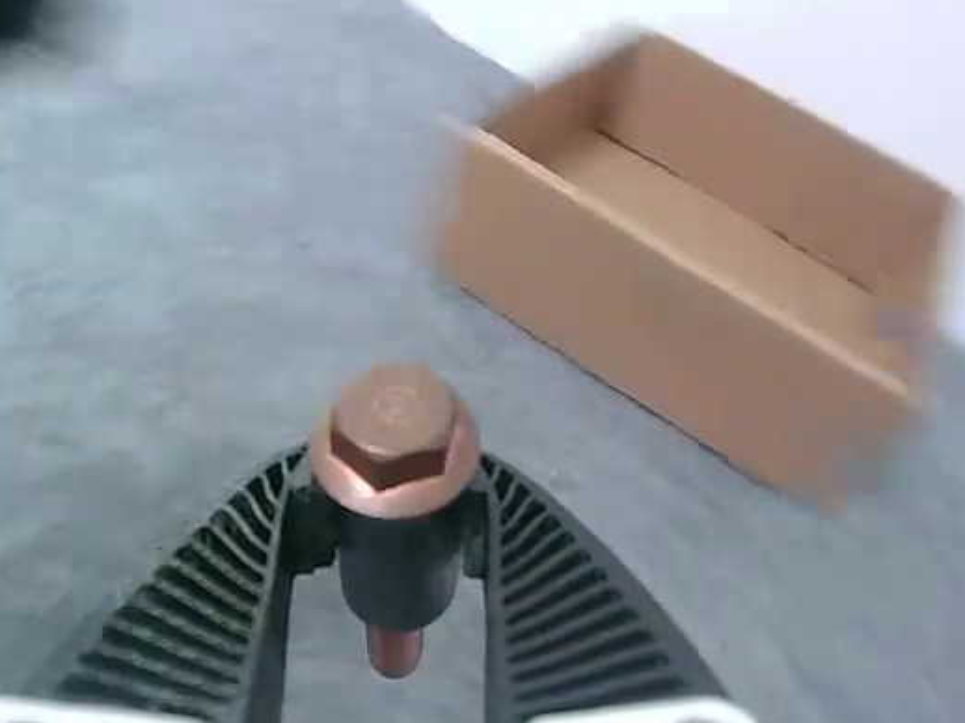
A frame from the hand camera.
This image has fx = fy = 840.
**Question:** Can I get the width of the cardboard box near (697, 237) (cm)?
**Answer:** The cardboard box near (697, 237) measures 19 centimetres across.

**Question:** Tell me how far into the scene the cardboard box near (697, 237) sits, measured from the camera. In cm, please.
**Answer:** In this image, the depth of the cardboard box near (697, 237) is roughly 45 centimetres.

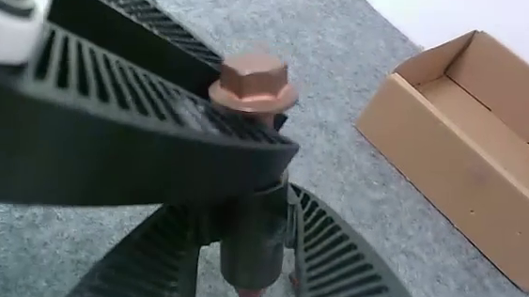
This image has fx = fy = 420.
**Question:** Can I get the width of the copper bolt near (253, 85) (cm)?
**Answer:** The copper bolt near (253, 85) measures 2 centimetres across.

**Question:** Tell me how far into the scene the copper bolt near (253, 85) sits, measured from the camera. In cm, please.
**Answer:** In this image, the depth of the copper bolt near (253, 85) is roughly 10 centimetres.

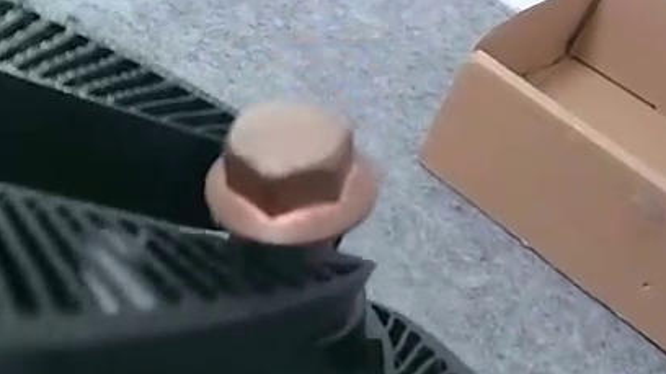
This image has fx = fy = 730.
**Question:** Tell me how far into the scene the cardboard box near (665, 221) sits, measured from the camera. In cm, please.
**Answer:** In this image, the depth of the cardboard box near (665, 221) is roughly 30 centimetres.

